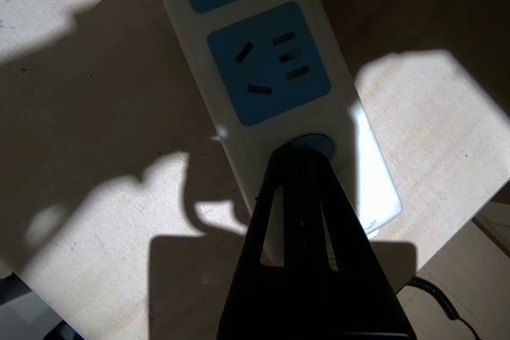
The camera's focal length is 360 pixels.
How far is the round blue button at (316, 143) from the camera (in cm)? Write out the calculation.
Actual size ~ 1.3 cm
Edge pixels: (299, 136), (333, 150)
Apparent size = sqrt((333 - 299)**2 + (150 - 136)**2) = 37 px
Depth = focal length * actual size / apparent size = 360 * 1.3 / 37 = 12.6 cm
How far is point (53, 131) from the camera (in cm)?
16.3
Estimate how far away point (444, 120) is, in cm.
19.3
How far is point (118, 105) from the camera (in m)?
0.166
